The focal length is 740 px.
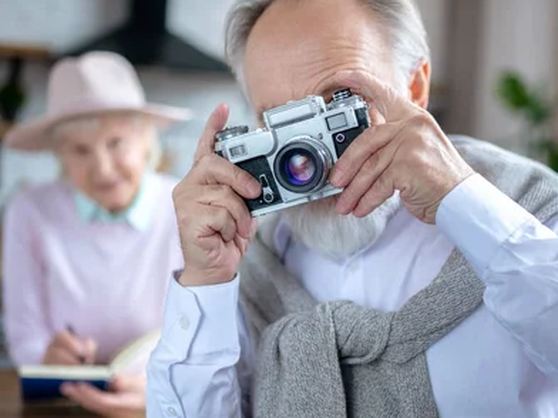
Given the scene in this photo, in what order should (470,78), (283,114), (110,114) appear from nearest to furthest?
(283,114), (110,114), (470,78)

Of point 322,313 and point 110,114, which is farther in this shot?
point 110,114

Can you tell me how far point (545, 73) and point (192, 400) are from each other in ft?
13.3

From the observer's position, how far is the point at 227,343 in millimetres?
1034

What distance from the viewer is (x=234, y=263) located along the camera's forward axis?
103cm

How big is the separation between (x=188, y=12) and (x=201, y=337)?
4.00 m

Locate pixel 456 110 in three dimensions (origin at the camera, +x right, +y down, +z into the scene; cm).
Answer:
(125, -70, 521)

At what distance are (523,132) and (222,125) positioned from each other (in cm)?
381

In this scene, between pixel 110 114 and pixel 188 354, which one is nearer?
pixel 188 354

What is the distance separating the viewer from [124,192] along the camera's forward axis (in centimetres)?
216

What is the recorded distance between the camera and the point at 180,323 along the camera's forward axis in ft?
3.35

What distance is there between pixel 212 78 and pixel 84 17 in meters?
0.83

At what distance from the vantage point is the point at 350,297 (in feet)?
3.63

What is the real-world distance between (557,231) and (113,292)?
1.44 m

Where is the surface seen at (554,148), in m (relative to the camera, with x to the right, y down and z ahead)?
(1.50, -0.33, 3.98)

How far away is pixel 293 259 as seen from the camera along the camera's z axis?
1213 millimetres

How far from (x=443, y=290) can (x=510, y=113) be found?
400 centimetres

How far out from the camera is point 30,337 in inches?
79.1

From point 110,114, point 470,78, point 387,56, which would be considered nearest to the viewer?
point 387,56

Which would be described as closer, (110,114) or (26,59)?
(110,114)

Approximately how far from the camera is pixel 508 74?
4100mm

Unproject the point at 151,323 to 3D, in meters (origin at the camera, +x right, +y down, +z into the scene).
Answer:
(-0.35, 0.32, 2.09)

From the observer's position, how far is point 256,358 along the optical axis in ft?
3.60
